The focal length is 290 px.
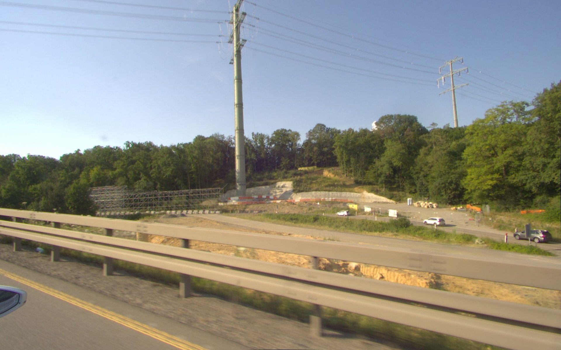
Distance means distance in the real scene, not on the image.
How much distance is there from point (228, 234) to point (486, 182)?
58805 mm

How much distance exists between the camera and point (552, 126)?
53.8 metres

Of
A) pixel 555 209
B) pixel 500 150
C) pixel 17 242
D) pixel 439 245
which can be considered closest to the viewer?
pixel 17 242

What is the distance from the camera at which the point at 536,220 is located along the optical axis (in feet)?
174

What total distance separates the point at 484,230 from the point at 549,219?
1039 cm

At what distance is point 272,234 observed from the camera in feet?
170

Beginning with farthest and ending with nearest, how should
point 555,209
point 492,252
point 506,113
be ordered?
point 506,113, point 555,209, point 492,252

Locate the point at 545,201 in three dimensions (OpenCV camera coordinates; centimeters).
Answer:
(5582, 432, 6047)

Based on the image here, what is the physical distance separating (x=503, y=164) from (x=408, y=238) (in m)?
29.0

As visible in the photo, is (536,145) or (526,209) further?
(526,209)

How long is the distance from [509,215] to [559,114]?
21168 millimetres

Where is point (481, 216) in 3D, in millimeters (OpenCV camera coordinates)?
(43680, 7506, 62389)

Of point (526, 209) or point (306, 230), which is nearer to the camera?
point (306, 230)

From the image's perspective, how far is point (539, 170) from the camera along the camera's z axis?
59228 millimetres

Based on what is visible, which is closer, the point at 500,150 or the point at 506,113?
the point at 500,150

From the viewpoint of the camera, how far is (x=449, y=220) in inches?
2586

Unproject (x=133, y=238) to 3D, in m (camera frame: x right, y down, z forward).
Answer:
(-3.84, 1.45, 7.47)

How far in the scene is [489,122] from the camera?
64.6 metres

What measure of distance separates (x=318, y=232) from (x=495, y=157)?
2019 inches

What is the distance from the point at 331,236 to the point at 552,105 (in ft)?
154

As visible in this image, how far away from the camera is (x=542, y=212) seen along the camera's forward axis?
188ft

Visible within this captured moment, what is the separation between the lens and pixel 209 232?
50.3 m

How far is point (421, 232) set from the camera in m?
53.5
